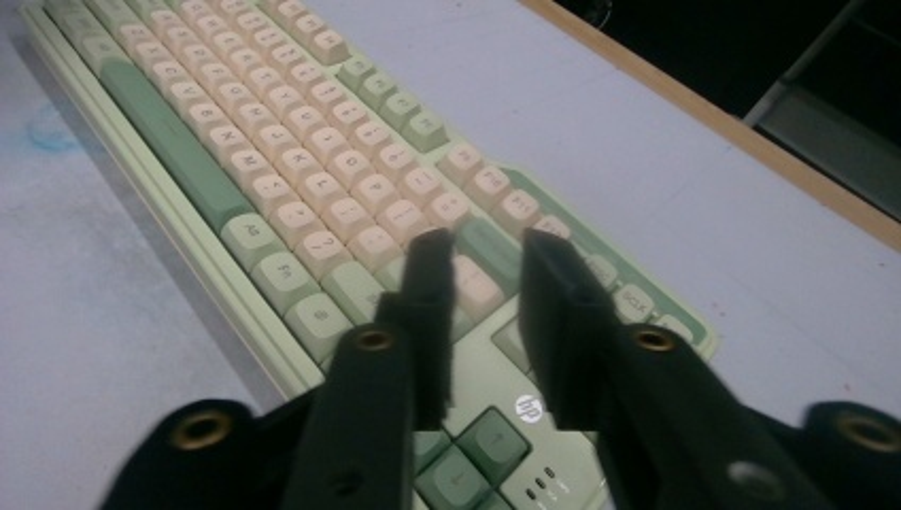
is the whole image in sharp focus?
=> no, it's a bit soft overall and the gripper up close is blurry.
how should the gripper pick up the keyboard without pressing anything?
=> grip it by the outer edges of its case
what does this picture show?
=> a black two-jaw gripper is over a green and cream hp keyboard lying on a pale surface with a wood-coloured edge.
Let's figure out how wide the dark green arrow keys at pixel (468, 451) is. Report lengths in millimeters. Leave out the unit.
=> 20
